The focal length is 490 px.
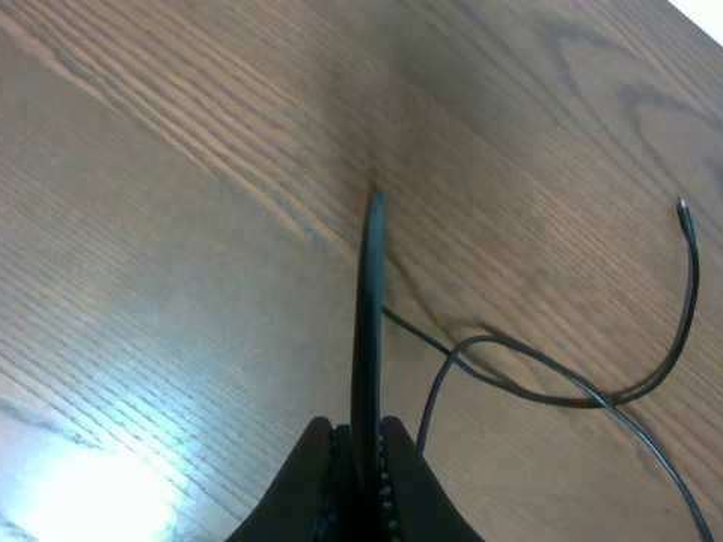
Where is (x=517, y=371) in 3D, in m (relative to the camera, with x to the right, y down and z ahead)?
(0.115, 0.074, 0.364)

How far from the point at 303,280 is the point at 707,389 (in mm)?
339

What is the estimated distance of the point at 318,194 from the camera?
13.48 inches

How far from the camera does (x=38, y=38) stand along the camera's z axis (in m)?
0.311

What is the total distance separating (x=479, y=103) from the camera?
374mm

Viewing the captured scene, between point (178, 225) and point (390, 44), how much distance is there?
0.203 m

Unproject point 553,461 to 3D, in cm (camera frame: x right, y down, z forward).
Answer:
(14.3, 14.2, 36.5)

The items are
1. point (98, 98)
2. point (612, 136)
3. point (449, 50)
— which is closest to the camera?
point (98, 98)

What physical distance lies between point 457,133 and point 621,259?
0.545 feet

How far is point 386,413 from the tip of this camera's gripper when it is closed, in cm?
25.5

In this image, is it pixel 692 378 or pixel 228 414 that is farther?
pixel 692 378

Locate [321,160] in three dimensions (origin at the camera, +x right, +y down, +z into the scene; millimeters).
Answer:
(-28, -78, 345)

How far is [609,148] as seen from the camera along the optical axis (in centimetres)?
39.5

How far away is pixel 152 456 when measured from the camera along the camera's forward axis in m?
0.307

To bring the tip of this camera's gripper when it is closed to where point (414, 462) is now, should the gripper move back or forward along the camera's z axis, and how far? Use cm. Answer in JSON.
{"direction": "back", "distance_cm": 2.2}

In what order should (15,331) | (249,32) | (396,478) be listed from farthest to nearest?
1. (249,32)
2. (15,331)
3. (396,478)

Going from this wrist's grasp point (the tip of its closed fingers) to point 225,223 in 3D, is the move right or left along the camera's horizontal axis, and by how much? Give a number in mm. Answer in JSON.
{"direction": "left", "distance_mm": 89}

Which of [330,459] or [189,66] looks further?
[189,66]

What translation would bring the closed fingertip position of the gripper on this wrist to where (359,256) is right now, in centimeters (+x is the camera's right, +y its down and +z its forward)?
(0.0, -4.4, 25.0)

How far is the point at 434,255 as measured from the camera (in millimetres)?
357

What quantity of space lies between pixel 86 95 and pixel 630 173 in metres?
0.408

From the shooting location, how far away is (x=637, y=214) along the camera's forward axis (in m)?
0.397

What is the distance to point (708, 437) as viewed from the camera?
0.395m

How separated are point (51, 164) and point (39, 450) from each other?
178 mm

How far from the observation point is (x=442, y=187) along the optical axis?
0.362 meters

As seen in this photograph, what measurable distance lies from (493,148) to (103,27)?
0.285m

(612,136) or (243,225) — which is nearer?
(243,225)
